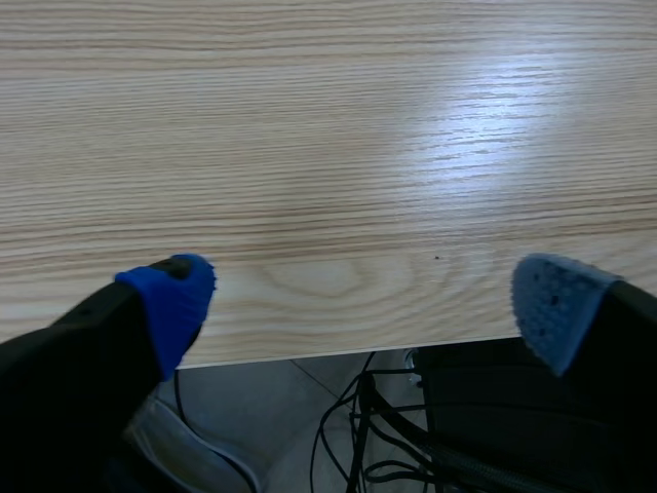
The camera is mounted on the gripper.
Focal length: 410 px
Q1. Camera distance of the spot at pixel x=61, y=167? In inches, please. Return JSON.
A1. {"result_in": 6.2}

Q2. How far back from the lens is the spot at pixel x=172, y=99? In inches, please. Return JSON.
A2. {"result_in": 6.5}

Q3. I need the actual distance from the spot at pixel x=172, y=99 to the spot at pixel x=327, y=348, not the on-screen one. In inches, please. Return JSON.
A3. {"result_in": 4.7}

Q4. the depth at the spot at pixel x=497, y=217? In inches, please. Return JSON.
A4. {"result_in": 6.3}

Q5. Less than 9 inches between the lens and the spot at pixel x=148, y=380? Return JSON.
A5. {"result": true}

